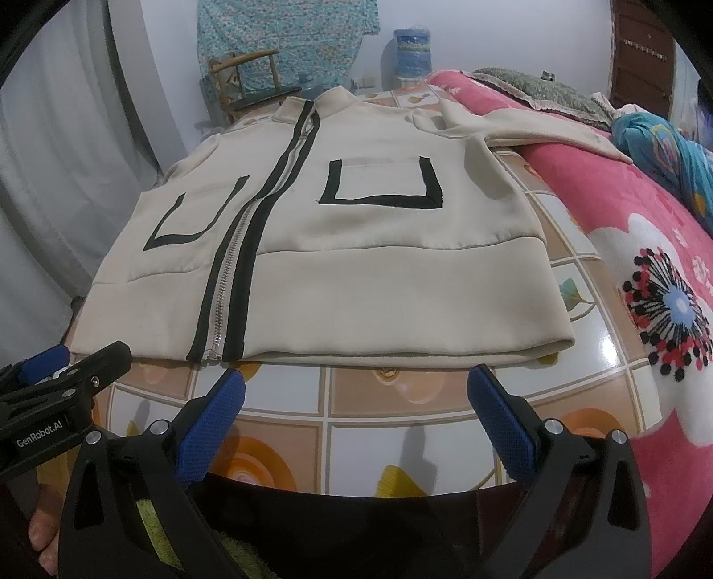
what depth is pixel (260, 188) at Somewhere near 30.3 centimetres.
How far is pixel (416, 147) from pixel (358, 233)? 19.3 centimetres or so.
distance from pixel (260, 188) to pixel (500, 128)? Best guess: 34.8 centimetres.
Looking at this photo, what's the depth of pixel (241, 85)? Its depth is about 148.0 centimetres.
Which one is less deep in the scene, pixel (500, 128) or pixel (367, 504)? That's pixel (367, 504).
Compare the depth of pixel (316, 264) and pixel (416, 147); which is closer to the camera? Pixel (316, 264), by the look of it.
